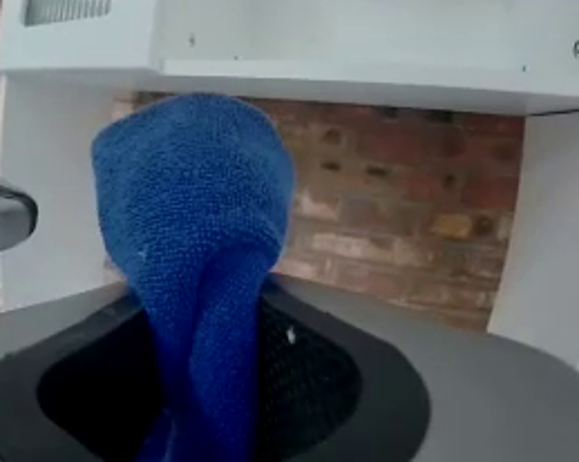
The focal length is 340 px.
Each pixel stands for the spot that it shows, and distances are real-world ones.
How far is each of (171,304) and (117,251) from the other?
2.4 centimetres

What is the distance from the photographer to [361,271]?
60.5 cm

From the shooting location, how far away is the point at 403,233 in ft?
1.874

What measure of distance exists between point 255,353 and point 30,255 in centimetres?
55.5

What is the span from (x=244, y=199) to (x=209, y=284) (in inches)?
1.01

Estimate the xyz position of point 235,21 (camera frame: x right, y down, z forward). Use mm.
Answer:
(-63, -278, 389)

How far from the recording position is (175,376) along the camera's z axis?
3.70 inches

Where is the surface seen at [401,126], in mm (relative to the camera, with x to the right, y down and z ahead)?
(181, -155, 521)

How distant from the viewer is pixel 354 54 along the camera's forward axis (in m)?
0.437

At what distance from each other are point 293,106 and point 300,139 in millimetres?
58

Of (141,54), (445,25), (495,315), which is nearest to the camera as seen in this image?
(141,54)

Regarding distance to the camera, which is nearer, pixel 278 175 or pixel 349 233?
pixel 278 175

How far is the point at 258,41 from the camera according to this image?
0.455 meters

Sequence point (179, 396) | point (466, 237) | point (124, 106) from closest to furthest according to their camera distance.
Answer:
point (179, 396), point (466, 237), point (124, 106)

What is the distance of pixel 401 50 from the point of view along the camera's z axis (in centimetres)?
42.2

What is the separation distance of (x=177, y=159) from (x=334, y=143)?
19.10 inches

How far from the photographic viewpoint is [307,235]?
608mm

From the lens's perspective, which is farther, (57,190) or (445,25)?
(57,190)

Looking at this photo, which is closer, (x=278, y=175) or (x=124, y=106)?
(x=278, y=175)

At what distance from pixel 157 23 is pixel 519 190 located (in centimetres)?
55.5

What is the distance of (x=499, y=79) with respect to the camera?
8.48 inches

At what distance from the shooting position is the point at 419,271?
0.583 meters

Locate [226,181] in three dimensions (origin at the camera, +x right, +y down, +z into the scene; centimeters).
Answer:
(-1.8, -1.4, 9.6)
